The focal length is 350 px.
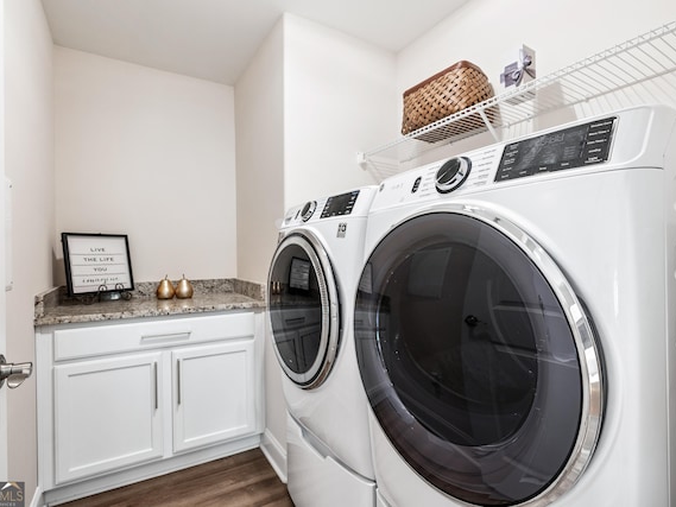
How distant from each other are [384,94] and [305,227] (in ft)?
4.20

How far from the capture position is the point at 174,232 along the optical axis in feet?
7.98

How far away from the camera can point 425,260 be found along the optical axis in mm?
793

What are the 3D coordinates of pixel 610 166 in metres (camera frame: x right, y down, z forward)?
(0.39, -0.13, 0.52)

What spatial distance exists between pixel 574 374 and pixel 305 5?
1.97m

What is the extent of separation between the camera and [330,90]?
195 cm

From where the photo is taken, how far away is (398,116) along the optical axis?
2168 mm

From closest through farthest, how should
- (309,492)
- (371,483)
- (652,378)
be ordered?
(652,378) → (371,483) → (309,492)

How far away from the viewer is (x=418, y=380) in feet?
2.69

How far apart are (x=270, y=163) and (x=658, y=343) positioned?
182 cm

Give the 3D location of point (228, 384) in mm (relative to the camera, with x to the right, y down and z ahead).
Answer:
(-598, 713, 1918)

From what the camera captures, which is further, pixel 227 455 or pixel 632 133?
pixel 227 455

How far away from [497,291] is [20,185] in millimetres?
1672

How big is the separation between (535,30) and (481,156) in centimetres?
115

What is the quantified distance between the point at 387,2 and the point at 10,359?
2177mm

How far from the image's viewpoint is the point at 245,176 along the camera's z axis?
7.91 feet

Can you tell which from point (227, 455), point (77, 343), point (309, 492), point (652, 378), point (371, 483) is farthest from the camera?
point (227, 455)

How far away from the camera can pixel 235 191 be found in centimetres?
262

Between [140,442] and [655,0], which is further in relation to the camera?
[140,442]

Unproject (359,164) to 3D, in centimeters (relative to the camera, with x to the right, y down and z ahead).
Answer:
(12, -51, 205)

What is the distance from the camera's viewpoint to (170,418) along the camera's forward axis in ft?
5.77

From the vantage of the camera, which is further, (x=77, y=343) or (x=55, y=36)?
(x=55, y=36)

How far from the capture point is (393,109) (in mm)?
2178
